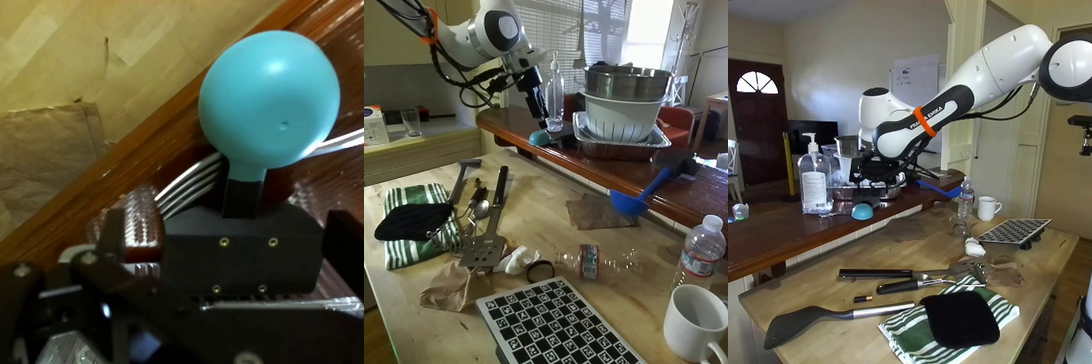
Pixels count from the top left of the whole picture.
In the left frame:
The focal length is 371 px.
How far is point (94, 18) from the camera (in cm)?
32.1
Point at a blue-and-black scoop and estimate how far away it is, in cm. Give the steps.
Pixel: (265, 114)
Edges: (210, 67), (302, 157)
Apparent size = √((302 - 210)² + (157 - 67)²) = 129 px
Physical size ≈ 6.6 cm
Distance = focal length · physical size / apparent size = 371 · 6.6 / 129 = 19.0 cm
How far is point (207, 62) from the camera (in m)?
0.356
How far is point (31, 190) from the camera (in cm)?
44.7
